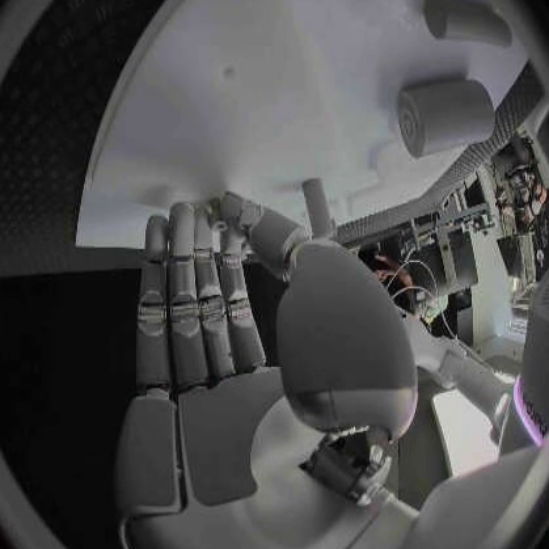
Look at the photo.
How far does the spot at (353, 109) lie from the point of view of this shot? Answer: 0.077 m
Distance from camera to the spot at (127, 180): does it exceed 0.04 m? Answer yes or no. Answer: Yes
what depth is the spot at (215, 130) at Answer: 0.070 m
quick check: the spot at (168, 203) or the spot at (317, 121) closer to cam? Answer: The spot at (317, 121)
